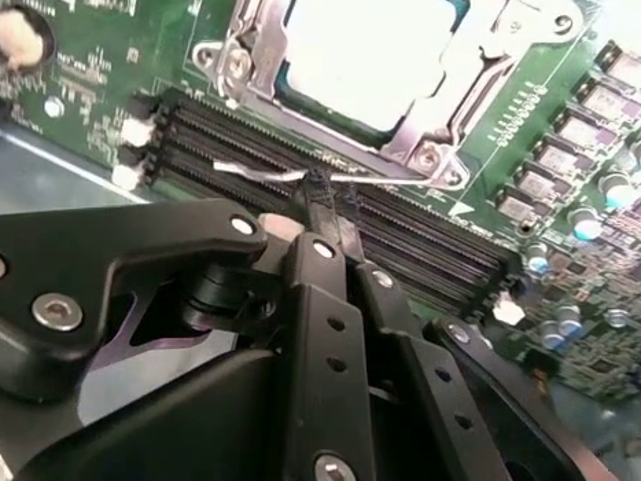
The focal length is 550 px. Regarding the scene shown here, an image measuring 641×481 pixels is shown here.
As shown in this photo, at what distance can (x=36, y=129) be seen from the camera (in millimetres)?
214

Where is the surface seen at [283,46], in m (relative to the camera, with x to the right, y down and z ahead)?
(-0.012, -0.060, 0.169)

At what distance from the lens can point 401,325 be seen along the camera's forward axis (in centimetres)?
11.2

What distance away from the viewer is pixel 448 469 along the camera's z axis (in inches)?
2.91

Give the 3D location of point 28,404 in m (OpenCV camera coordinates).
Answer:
(-0.037, 0.021, 0.066)

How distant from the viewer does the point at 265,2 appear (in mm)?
163

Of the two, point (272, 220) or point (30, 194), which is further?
point (30, 194)

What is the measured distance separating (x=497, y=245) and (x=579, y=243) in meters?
0.027

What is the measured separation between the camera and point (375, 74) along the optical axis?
0.168 meters

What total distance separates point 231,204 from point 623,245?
0.477ft

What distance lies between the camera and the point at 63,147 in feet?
0.711

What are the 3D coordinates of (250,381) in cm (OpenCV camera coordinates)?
(-1.0, 2.1, 8.0)

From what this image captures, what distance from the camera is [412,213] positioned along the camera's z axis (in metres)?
0.202

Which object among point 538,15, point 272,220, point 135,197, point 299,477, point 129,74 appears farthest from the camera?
point 135,197

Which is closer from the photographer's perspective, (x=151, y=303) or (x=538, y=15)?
(x=151, y=303)

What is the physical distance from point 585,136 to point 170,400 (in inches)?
5.83

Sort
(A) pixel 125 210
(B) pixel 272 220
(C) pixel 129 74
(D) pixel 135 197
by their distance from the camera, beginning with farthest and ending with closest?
(D) pixel 135 197
(C) pixel 129 74
(B) pixel 272 220
(A) pixel 125 210

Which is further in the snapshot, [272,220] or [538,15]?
[538,15]

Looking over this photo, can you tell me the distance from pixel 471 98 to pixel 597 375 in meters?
0.134

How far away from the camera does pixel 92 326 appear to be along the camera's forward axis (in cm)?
7.0

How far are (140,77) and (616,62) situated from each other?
0.493ft

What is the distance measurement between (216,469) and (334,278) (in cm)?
5.4

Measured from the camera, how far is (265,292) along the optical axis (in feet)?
0.369
